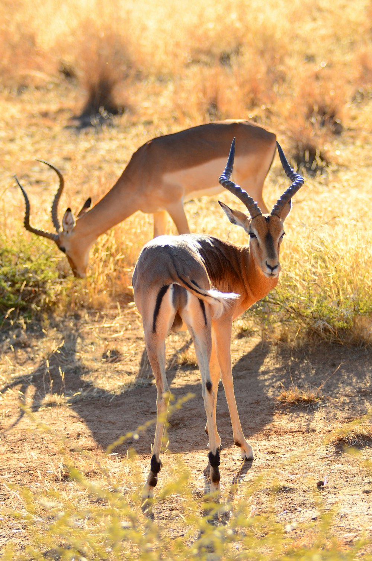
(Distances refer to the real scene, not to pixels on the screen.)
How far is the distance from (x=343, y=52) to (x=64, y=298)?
17.0 meters

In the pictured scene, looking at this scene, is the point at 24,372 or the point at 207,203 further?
the point at 207,203

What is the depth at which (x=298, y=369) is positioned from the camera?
1152 cm

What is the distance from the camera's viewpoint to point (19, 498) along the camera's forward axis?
8281 millimetres

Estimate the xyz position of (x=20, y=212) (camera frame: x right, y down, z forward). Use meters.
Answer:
(-2.25, -0.93, 17.56)

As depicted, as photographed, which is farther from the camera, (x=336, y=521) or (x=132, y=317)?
(x=132, y=317)

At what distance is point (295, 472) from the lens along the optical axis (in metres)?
8.38

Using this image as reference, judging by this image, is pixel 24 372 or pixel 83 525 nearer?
pixel 83 525

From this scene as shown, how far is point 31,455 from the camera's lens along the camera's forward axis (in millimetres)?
9617

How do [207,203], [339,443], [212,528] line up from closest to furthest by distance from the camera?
[212,528], [339,443], [207,203]

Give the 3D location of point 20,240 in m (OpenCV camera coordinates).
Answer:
(-2.04, -0.50, 15.98)

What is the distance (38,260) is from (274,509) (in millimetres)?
8635

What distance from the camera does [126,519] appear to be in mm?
7648

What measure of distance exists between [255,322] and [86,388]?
188 cm

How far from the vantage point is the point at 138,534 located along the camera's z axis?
6289mm

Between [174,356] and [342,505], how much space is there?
5594 mm

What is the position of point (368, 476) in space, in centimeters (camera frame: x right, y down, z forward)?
(113, 122, 805)

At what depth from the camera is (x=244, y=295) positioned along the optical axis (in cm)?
984

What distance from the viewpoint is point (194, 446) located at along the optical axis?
9.57 meters

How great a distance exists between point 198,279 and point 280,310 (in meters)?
4.48

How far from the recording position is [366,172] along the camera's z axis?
2047cm

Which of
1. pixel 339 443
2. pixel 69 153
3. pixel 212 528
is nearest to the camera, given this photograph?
pixel 212 528

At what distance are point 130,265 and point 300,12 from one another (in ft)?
69.7
